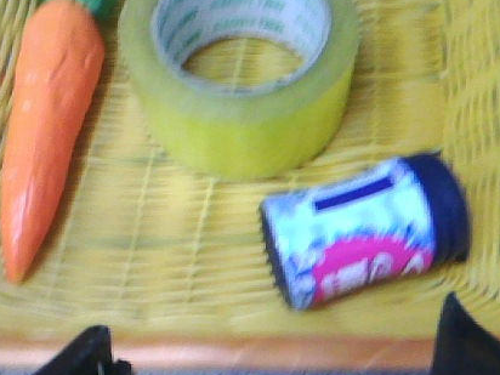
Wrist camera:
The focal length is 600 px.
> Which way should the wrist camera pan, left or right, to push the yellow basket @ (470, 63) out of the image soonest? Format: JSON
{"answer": "left"}
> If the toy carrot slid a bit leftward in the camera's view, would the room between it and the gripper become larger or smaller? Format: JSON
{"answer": "larger"}
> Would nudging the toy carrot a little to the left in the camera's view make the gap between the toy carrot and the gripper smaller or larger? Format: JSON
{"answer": "larger"}
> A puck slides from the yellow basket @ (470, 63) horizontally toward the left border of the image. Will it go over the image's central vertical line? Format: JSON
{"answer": "yes"}
